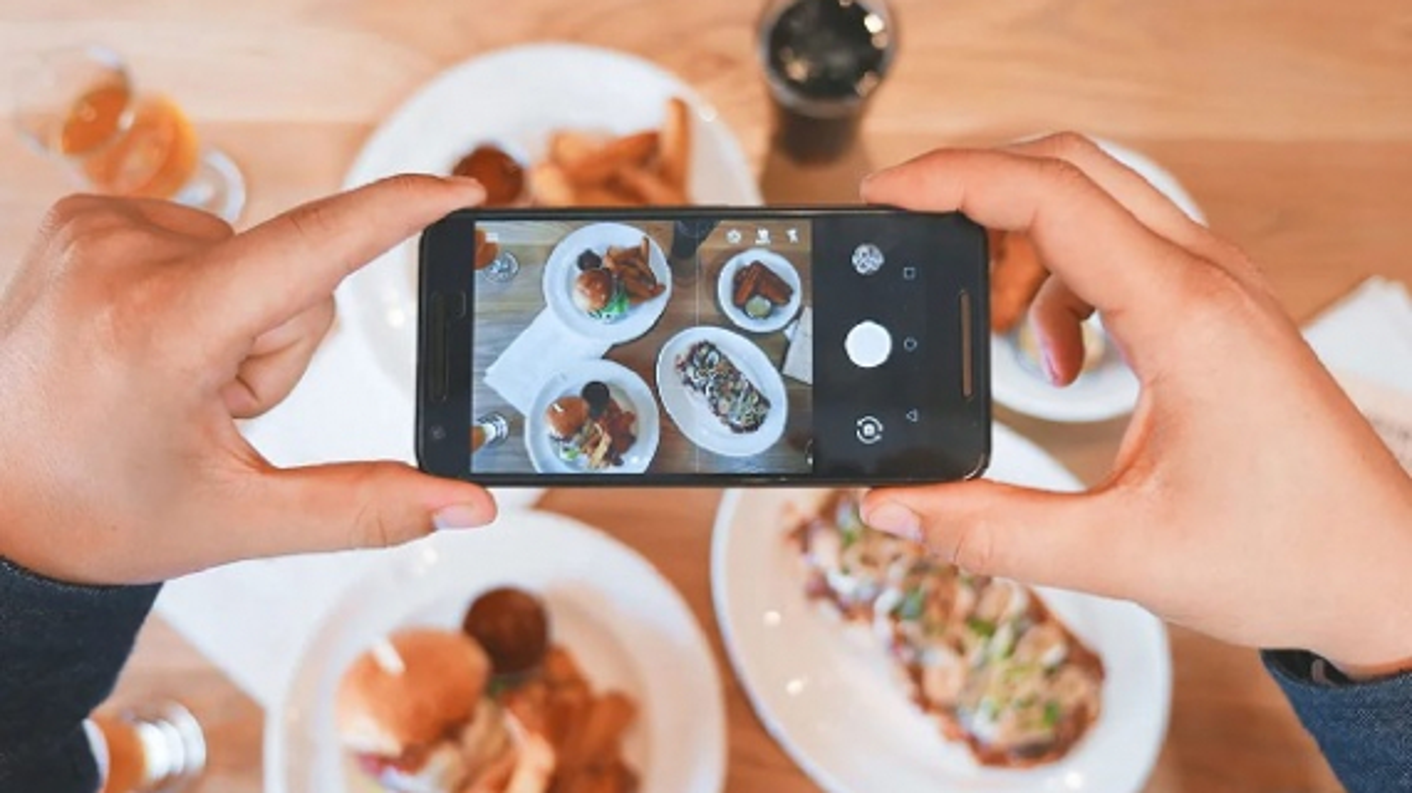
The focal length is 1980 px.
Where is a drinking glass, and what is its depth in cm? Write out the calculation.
Position in the image: (120, 132)
Edges: (18, 73), (244, 206)
Apparent size = √((244 - 18)² + (206 - 73)²) = 262 px
Real size ≈ 14.3 cm
Depth = focal length · real size / apparent size = 1980 · 14.3 / 262 = 108.1 cm
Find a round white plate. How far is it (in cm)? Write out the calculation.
Position in the image: (523, 130)
Edges: (340, 288), (667, 75)
Apparent size = √((667 - 340)² + (288 - 75)²) = 390 px
Real size ≈ 21.5 cm
Depth = focal length · real size / apparent size = 1980 · 21.5 / 390 = 109.2 cm
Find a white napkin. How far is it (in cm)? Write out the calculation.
Position in the image: (300, 586)
Edges: (226, 670), (375, 363)
Apparent size = √((375 - 226)² + (670 - 363)²) = 341 px
Real size ≈ 18.5 cm
Depth = focal length · real size / apparent size = 1980 · 18.5 / 341 = 107.4 cm
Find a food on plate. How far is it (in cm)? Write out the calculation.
Position in the image: (957, 638)
Edges: (801, 519), (1083, 734)
Apparent size = √((1083 - 801)² + (734 - 519)²) = 355 px
Real size ≈ 19.4 cm
Depth = focal length · real size / apparent size = 1980 · 19.4 / 355 = 108.2 cm
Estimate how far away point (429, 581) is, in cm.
106.7
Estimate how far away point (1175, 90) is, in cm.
111.6
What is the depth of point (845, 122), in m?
1.107
